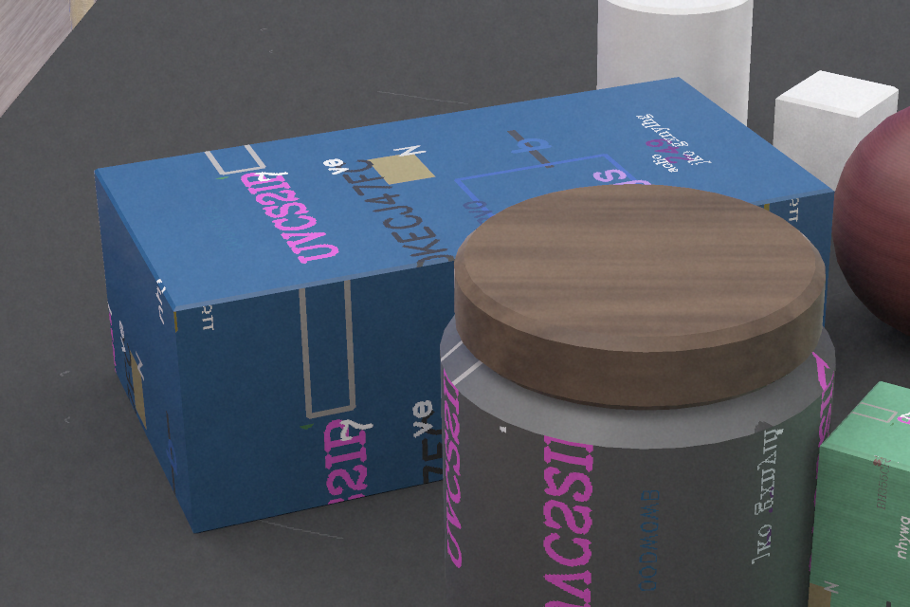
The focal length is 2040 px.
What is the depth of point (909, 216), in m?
0.52
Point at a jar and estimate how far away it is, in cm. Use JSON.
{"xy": [633, 403], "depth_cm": 36.4}
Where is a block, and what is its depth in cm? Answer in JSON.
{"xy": [829, 120], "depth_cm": 63.5}
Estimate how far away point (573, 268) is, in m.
0.38
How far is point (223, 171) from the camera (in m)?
0.52
